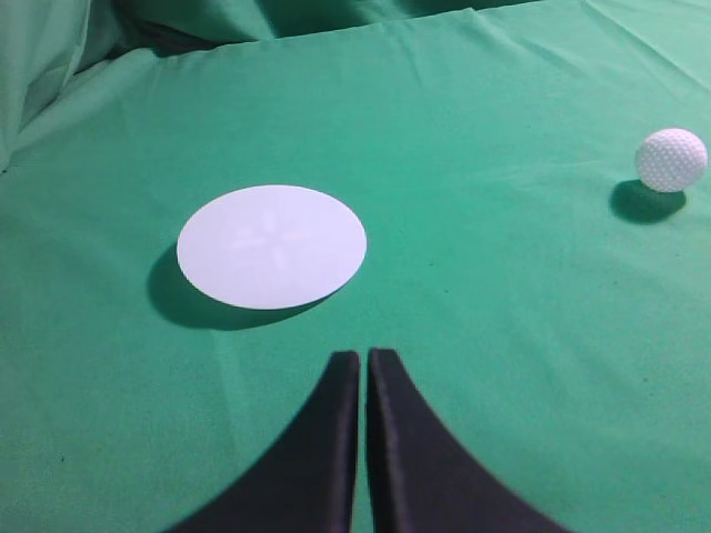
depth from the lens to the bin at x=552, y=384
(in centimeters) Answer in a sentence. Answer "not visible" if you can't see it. not visible
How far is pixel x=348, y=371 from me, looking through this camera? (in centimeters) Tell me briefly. 10.3 centimeters, roughly.
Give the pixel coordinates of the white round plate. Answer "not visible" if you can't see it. x=272, y=247
